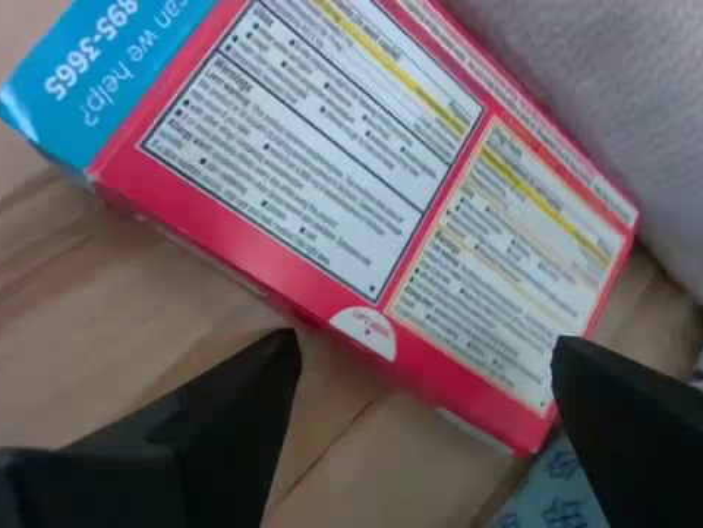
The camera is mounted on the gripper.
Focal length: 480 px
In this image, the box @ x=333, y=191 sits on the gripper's left.
